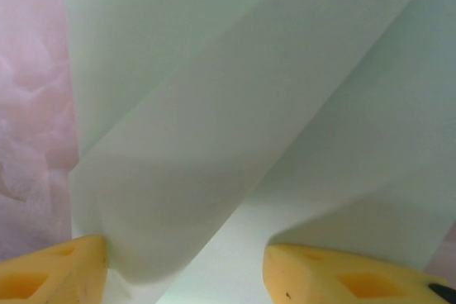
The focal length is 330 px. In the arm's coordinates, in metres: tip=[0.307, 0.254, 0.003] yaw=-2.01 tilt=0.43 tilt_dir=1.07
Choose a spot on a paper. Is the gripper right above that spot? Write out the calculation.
Paper: pixel (167, 175)
Where the gripper would land: (194, 250)
Error right in the image: about -0.004 m
Error up in the image: about 0.028 m
Image right, in the arm's axes = (cos(yaw), sin(yaw)) = (cos(-2.01), sin(-2.01)) = (-0.425, -0.905)
Image up, in the arm's axes = (-sin(yaw), cos(yaw)) = (0.905, -0.425)
Move = error right * image right + error up * image up = -0.004 * (-0.425, -0.905) + 0.028 * (0.905, -0.425) = (0.027, -0.008) m
New position = tip + move = (0.307, 0.254) + (0.027, -0.008) = (0.334, 0.246) m
Distance to move = sqrt(0.027^2 + (-0.008)^2) = 0.028 m
Lined up (within 0.02 m)? 0.028 >= 0.02, so no
